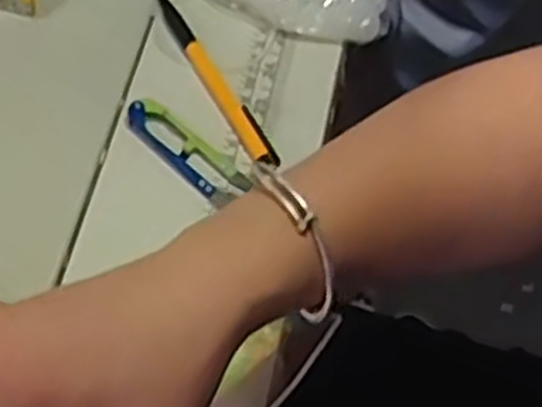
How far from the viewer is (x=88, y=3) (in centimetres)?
53.8

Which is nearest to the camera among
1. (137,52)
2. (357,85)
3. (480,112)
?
(480,112)

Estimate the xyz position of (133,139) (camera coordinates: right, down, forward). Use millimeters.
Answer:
(-74, -35, 496)

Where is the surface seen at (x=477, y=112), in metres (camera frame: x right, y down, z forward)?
(0.081, -0.036, 0.357)

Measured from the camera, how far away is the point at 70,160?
0.502 m

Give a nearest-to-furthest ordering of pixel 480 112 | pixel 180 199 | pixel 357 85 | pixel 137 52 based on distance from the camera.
pixel 480 112 → pixel 180 199 → pixel 137 52 → pixel 357 85

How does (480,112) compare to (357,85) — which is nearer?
(480,112)

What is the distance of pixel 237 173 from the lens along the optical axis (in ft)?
1.598

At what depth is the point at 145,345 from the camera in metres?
0.288

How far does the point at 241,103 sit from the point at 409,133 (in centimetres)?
16.5

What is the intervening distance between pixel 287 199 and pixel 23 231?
0.200m

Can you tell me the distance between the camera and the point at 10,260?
0.466 metres

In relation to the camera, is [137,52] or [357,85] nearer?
[137,52]

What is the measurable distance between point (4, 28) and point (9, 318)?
267 millimetres

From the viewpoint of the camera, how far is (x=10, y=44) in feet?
1.702

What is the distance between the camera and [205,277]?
1.003ft

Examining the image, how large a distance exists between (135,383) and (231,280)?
0.047 meters

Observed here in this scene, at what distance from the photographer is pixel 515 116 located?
0.356 metres

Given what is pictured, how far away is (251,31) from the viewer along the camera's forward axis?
53.3 centimetres

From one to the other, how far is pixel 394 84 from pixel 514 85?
295 millimetres

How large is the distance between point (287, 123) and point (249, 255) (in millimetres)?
202

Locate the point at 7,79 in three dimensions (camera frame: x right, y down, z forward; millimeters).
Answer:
(-146, -69, 512)

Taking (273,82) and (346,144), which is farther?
(273,82)
